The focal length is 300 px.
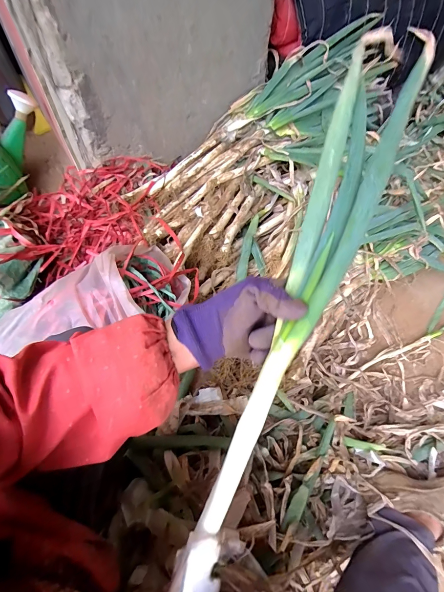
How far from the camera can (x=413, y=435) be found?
2.130ft

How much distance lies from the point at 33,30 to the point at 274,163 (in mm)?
662

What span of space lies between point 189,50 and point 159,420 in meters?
0.900

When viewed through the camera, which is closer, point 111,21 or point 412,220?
point 111,21

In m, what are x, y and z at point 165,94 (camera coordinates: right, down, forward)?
(-0.158, -0.561, 0.845)

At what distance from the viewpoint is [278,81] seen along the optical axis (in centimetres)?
88.2

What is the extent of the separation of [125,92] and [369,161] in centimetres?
78.3

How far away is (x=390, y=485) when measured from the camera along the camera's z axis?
0.574 metres

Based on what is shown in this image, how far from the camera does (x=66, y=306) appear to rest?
610 millimetres

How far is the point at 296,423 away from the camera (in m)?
0.639

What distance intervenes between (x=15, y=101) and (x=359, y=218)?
3.869 feet

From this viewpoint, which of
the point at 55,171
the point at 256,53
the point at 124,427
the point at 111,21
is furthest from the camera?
the point at 55,171

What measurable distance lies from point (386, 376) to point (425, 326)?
0.200 m

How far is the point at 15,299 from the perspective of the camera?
72.8 cm

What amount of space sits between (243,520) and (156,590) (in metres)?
0.166

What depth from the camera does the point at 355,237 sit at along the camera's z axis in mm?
261

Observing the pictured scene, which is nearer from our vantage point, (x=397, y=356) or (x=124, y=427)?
(x=124, y=427)

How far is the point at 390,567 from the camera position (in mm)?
452

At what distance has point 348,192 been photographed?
10.99 inches

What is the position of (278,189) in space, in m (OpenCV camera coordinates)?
(0.148, -0.277, 0.785)

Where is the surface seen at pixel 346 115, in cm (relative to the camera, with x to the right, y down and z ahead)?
(11.7, -16.9, 28.3)

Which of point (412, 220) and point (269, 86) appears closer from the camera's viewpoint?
point (412, 220)

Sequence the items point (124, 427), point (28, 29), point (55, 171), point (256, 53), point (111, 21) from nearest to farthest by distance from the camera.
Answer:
1. point (124, 427)
2. point (111, 21)
3. point (28, 29)
4. point (256, 53)
5. point (55, 171)
